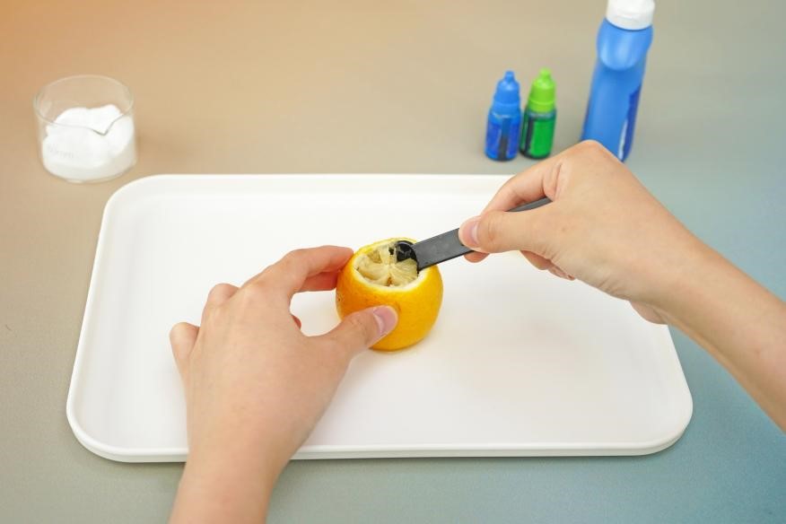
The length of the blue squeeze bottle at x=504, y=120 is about 6.6 centimetres.
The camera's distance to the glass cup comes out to 107.3 centimetres.
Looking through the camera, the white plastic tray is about 91.3 centimetres away.
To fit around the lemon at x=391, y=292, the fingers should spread 6.6 centimetres.
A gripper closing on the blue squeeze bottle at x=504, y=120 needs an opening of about 2.4 centimetres.
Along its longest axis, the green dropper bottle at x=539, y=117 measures 6.6 centimetres.
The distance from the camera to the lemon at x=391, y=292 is 92.0 centimetres.
